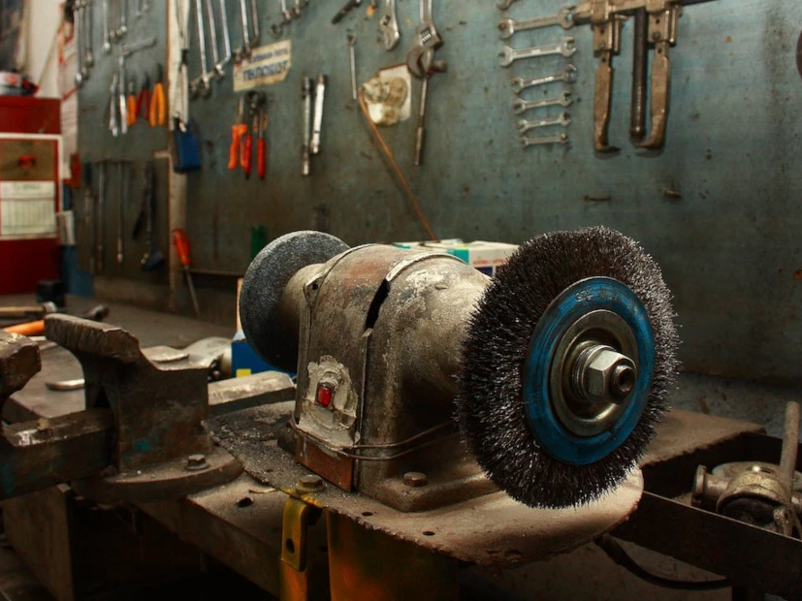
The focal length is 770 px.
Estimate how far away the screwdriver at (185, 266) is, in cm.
254.9
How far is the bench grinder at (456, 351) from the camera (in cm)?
60.5
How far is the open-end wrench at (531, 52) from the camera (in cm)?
151.7
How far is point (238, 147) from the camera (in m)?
2.312
